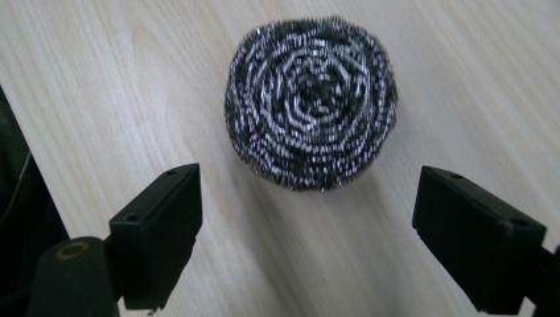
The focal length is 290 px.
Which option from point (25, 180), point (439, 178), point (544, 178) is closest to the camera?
point (439, 178)

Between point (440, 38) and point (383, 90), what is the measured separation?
63 mm

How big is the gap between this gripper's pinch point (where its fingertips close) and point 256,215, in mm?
29

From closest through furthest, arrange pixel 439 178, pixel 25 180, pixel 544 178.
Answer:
pixel 439 178 → pixel 544 178 → pixel 25 180

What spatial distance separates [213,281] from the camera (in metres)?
0.124

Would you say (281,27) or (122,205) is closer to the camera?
(281,27)

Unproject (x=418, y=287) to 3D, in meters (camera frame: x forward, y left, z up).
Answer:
(0.120, -0.058, -0.054)

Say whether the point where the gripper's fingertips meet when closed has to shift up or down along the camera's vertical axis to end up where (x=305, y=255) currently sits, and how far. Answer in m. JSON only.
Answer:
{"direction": "down", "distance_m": 0.035}

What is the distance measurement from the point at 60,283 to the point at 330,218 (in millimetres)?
95

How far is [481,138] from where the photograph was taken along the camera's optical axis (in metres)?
0.122

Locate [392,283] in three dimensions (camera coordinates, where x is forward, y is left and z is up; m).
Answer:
(0.121, -0.048, -0.053)

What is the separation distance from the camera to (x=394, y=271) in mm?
121

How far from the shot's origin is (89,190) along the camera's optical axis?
0.129m

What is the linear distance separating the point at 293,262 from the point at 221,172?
50mm

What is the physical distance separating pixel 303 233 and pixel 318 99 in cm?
6.2

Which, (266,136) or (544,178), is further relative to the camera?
(544,178)

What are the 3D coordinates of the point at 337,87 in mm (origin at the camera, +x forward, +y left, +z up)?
(87, -18, 21)

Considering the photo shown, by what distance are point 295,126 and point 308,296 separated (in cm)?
7.7

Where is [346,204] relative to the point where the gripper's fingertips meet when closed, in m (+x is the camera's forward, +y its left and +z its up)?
(0.011, -0.020, -0.013)

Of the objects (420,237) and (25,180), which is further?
(25,180)

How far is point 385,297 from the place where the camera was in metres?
0.120

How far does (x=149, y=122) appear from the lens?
130mm

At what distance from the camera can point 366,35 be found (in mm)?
91

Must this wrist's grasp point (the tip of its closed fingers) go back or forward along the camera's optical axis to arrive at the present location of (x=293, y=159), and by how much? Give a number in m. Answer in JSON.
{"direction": "back", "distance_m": 0.022}

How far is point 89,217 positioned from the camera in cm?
12.8

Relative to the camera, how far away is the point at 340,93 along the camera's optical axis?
0.286 ft

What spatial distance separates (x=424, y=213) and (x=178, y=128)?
0.338ft
